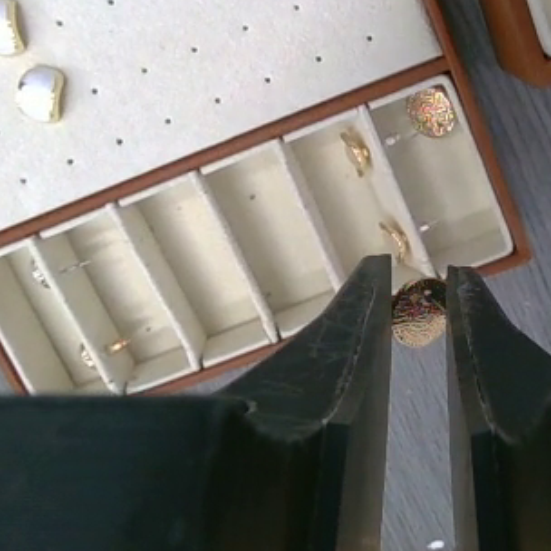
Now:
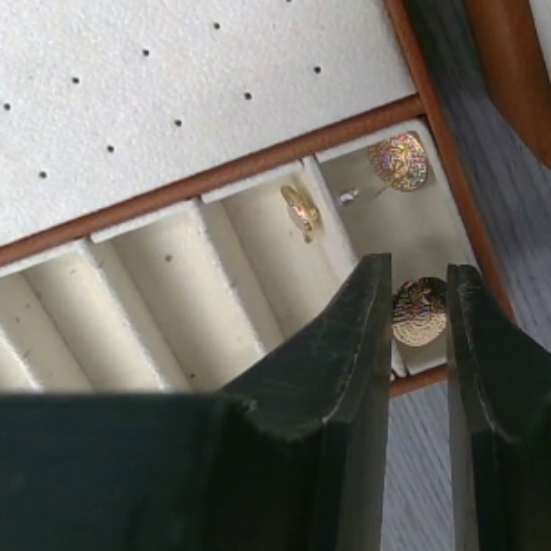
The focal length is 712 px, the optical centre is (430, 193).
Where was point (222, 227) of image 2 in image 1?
[295, 163]
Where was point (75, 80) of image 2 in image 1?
[193, 49]
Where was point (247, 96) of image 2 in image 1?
[318, 59]
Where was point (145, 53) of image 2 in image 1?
[245, 28]
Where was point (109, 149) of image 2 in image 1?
[217, 101]
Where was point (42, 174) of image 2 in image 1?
[167, 121]
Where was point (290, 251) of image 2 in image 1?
[347, 185]
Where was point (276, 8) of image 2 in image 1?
out of view
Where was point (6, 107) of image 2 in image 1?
[144, 71]
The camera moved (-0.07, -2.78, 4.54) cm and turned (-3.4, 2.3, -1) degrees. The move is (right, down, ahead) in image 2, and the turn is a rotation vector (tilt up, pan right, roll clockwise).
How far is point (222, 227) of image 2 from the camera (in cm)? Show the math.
In image 1: (295, 163)
Lens distortion: small
With the camera's turn undone = (295, 163) rotated by (3.4, -2.3, 1) degrees = (265, 117)
Parallax in y = 117 - 227 = -110 px
Pixels from centre = 117 - 193 = -76 px
Depth = (focal length · move down - pixels from centre · move ahead) / parallax = (712 · (-2.78) - (-76) · 4.54) / (-110) = (-1979.36 - (-345.04)) / (-110) = -1634.32 / (-110) = 14.9 cm
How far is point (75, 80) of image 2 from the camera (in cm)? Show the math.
In image 1: (193, 49)
Lens distortion: small
With the camera's turn undone = (193, 49) rotated by (3.4, -2.3, 1) degrees = (160, -3)
Parallax in x = 160 - 75 = 85 px
Pixels from centre = 160 - 430 = -270 px
Depth = (focal length · move right - pixels from centre · move ahead) / parallax = (712 · (-0.07) - (-270) · 4.54) / 85 = (-49.84 - (-1225.8)) / 85 = 1175.96 / 85 = 13.8 cm
